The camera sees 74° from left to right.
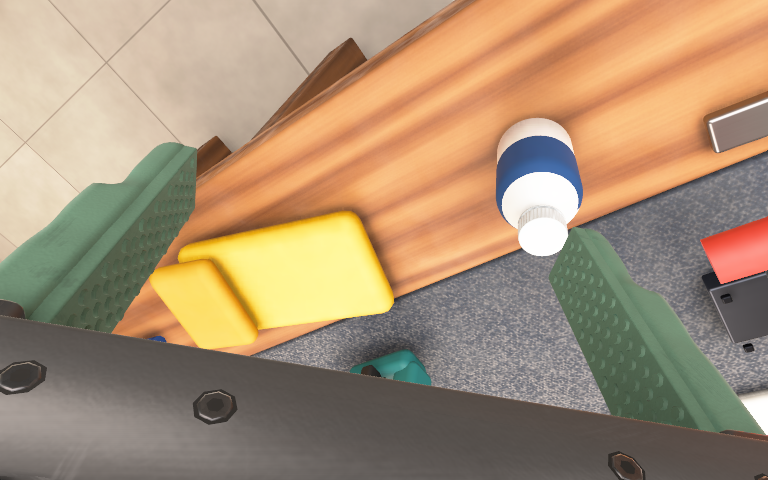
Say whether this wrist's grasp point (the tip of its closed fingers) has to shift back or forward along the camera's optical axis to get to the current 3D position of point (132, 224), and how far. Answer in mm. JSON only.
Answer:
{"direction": "back", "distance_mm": 48}

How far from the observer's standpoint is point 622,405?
0.375 feet

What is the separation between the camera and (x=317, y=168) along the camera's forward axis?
52.8 centimetres

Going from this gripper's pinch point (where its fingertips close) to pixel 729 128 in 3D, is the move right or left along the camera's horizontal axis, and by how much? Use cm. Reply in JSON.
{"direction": "right", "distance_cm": 28.1}

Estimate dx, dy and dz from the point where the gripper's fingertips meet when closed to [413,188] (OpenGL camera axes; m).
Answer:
(0.030, 0.046, -0.368)

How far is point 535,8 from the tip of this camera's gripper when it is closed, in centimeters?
32.8

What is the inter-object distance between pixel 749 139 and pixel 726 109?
1.27 inches

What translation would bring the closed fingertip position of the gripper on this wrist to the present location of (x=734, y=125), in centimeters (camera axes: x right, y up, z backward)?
(28.4, 8.6, -26.0)

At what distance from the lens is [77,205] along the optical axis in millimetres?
105

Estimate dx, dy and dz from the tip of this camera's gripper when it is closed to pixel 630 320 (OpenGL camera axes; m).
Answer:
(0.056, -0.025, 0.035)

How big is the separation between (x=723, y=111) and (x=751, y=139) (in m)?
0.034

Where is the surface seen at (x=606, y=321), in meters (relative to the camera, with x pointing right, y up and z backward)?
(0.055, -0.020, -0.127)

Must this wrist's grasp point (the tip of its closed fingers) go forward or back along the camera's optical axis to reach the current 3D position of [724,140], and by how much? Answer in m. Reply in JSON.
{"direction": "forward", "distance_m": 0.269}

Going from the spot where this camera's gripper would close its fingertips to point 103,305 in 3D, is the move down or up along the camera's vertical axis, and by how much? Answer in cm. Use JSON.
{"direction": "down", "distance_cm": 1.9}

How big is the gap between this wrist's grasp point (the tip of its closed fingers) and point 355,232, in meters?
0.380

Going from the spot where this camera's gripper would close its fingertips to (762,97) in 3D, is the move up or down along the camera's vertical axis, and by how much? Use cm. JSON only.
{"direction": "up", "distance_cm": 10.5}

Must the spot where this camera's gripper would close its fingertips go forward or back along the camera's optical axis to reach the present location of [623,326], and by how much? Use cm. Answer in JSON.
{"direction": "back", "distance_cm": 3.4}

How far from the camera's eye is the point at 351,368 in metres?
0.669

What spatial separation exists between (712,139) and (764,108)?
0.132 ft

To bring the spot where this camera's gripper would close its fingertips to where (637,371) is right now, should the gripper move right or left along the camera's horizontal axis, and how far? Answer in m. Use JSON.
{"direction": "right", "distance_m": 0.055}
